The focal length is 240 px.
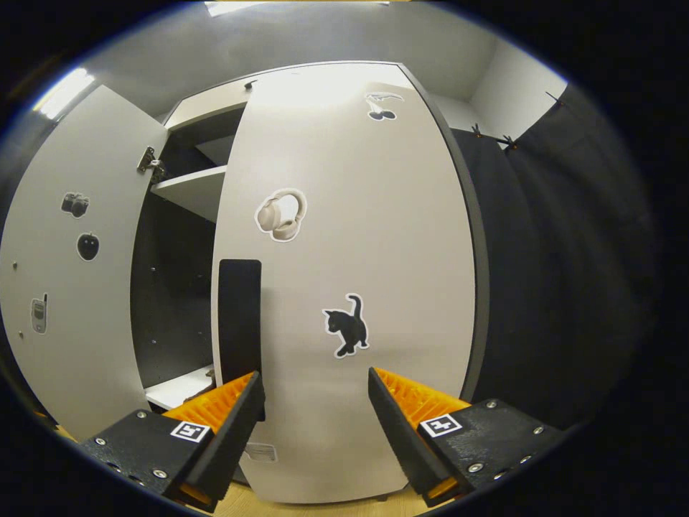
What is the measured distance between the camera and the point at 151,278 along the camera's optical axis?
0.319 metres

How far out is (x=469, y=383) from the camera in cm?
18.5

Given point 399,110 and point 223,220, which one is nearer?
point 223,220

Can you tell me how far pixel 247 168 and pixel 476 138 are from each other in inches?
41.41

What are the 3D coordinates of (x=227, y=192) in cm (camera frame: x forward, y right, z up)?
(22.7, -13.1, 8.7)

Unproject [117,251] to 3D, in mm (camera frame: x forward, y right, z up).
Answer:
(229, -357, 16)

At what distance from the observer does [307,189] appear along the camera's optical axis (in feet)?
0.738

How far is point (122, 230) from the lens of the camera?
23.8cm

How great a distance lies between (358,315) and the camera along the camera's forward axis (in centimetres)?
20.0

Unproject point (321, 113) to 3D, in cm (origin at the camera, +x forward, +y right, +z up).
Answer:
(25.1, -2.1, 22.3)

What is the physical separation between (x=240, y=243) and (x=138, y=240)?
0.265 m

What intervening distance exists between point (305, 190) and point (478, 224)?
19.0 cm

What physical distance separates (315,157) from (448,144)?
17.3 cm

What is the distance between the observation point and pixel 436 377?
18.7 centimetres

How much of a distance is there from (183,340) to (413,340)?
49.0 centimetres

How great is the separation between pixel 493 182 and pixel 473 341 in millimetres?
832

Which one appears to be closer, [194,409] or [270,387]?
[194,409]

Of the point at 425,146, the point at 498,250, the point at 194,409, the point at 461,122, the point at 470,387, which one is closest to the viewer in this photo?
the point at 194,409

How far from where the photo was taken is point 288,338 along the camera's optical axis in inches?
7.69

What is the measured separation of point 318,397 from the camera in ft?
0.603

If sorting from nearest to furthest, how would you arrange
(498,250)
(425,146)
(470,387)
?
(470,387), (425,146), (498,250)

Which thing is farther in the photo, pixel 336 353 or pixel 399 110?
pixel 399 110

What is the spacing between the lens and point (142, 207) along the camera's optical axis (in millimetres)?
286
